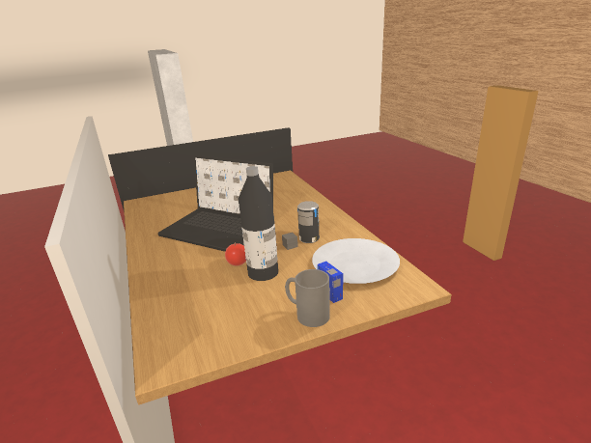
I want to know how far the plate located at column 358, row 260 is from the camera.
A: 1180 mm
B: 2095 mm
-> A
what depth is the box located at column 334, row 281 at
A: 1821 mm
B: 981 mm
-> B
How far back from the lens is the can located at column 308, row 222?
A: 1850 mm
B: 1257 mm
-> B
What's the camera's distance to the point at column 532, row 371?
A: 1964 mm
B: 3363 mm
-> A
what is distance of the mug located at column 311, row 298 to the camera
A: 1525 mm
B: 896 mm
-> B
